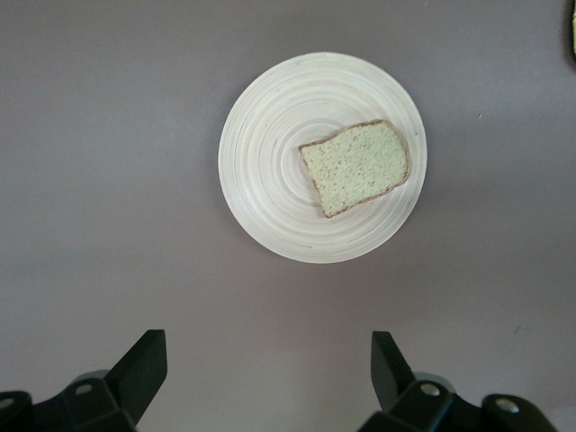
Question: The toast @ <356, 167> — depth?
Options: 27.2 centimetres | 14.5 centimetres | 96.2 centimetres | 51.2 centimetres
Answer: 51.2 centimetres

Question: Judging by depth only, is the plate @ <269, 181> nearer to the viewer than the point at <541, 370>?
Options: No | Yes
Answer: Yes

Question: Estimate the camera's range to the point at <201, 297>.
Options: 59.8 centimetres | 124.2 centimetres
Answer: 59.8 centimetres

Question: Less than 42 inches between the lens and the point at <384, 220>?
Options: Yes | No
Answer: Yes

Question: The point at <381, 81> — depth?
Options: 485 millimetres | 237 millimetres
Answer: 485 millimetres

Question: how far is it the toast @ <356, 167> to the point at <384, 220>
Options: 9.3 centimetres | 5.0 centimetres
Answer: 9.3 centimetres

